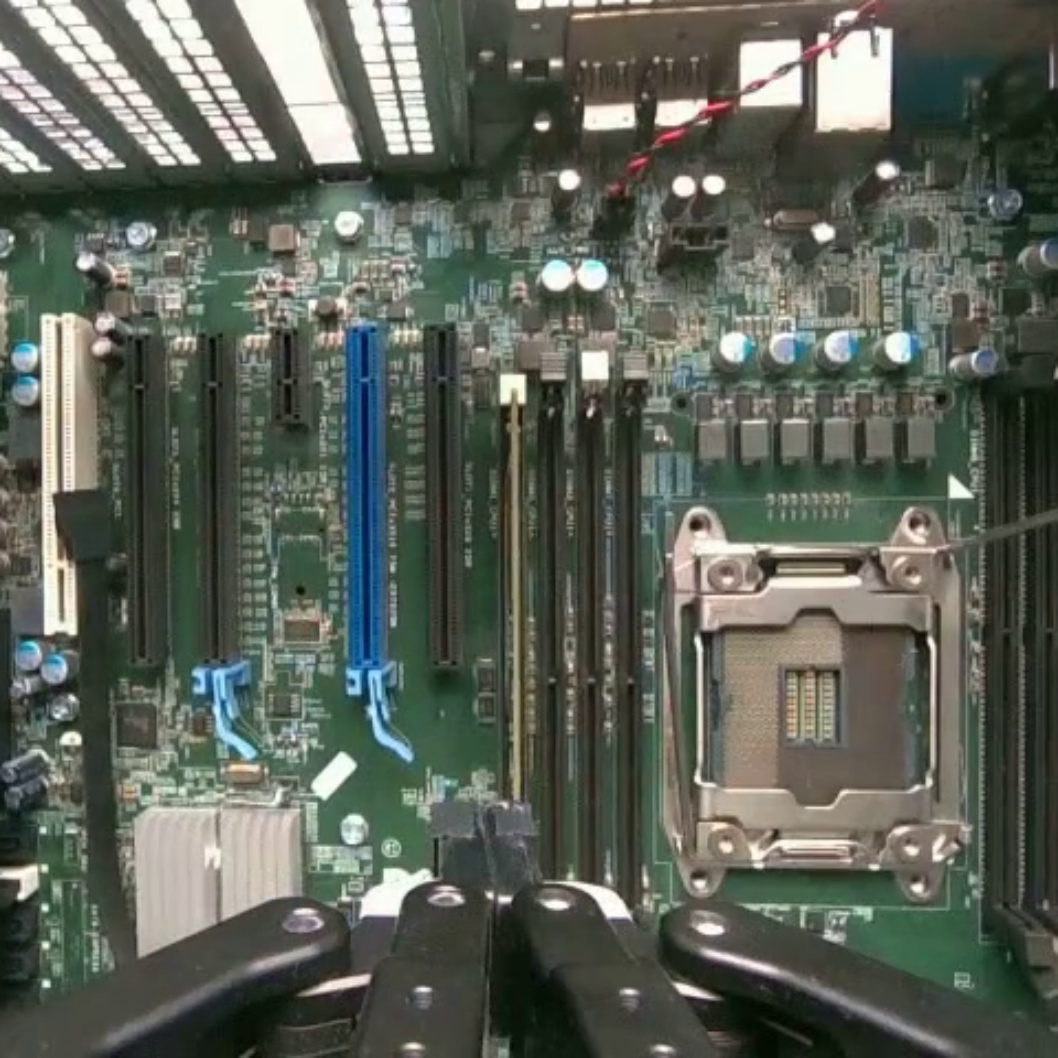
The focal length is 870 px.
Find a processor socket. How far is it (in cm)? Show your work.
Pixel: (814, 655)
Opposite edges: (814, 866), (817, 544)
Span in the image = √((817 - 814)² + (866 - 544)²) = 322 px
Actual span ≈ 8.3 cm
Depth = focal length × actual span / span in the image = 870 × 8.3 / 322 = 22.4 cm
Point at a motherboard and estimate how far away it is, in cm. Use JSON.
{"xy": [536, 490], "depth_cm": 23.1}
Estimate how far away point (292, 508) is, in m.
0.24
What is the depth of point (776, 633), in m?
0.23
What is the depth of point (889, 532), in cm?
22.5
